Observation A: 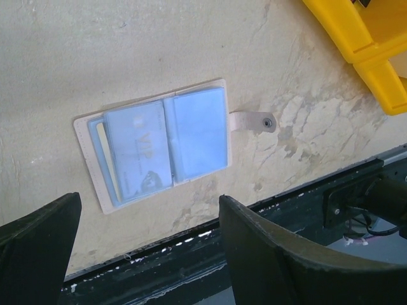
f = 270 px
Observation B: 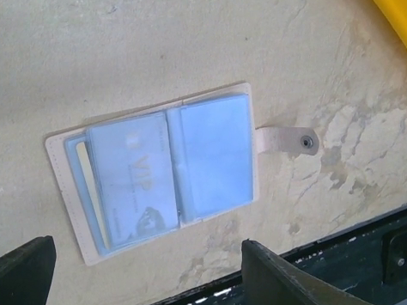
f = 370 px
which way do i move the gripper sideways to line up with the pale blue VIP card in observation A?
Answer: left
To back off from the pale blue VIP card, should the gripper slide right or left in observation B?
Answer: right
